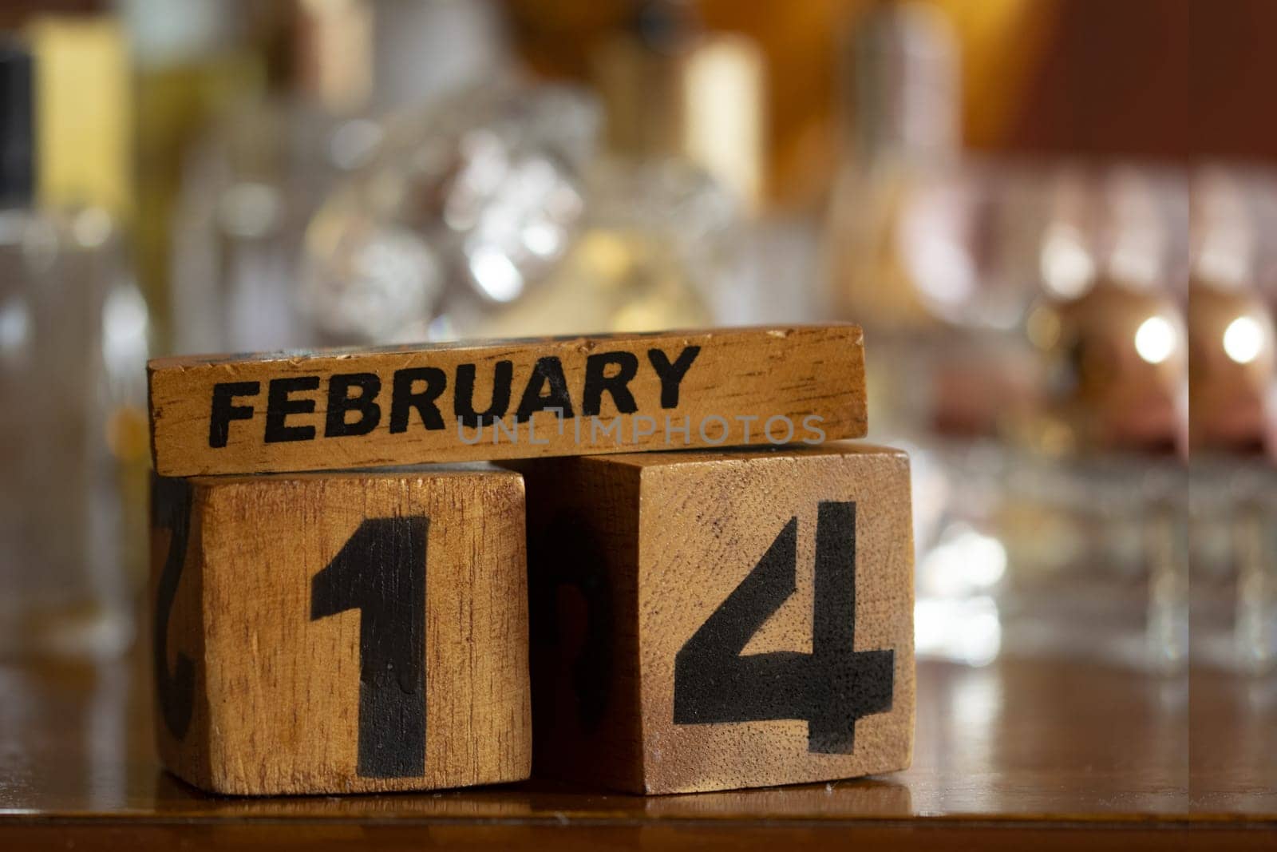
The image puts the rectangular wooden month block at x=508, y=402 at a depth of 32.9 cm.
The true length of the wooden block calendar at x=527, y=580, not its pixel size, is 10.6 cm.
